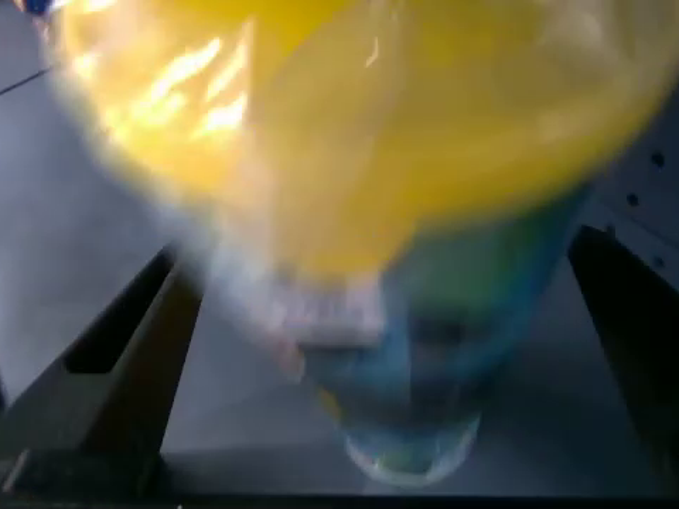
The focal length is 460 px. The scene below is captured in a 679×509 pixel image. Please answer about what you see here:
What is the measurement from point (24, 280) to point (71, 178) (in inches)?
3.44

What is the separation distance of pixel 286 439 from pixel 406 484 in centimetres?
5.8

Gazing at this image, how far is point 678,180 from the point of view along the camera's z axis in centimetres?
18.8

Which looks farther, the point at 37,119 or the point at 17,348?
the point at 37,119

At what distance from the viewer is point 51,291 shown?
0.28 meters

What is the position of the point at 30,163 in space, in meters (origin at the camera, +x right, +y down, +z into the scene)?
(-0.235, -0.069, 0.358)

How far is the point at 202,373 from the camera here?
24.1 cm

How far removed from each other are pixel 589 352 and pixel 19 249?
1.132ft

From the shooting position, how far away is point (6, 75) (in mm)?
439

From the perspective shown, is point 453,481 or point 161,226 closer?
point 453,481

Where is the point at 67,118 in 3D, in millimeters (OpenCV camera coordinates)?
(-224, -112, 387)

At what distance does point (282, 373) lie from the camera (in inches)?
9.25

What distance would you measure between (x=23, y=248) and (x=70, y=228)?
31 millimetres

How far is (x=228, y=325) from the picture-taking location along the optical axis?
255 millimetres

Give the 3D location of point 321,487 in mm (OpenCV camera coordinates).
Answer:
(-8, 102, 202)

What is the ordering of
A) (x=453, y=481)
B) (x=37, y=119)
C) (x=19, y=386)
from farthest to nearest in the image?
(x=37, y=119) → (x=19, y=386) → (x=453, y=481)

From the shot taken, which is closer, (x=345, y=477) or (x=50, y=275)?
(x=345, y=477)

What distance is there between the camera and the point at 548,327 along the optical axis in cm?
22.8

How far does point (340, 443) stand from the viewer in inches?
8.37

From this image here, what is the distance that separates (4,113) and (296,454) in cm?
38.9

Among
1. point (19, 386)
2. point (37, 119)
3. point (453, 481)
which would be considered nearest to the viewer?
point (453, 481)

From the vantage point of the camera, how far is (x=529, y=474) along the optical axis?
194 millimetres

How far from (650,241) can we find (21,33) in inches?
23.26
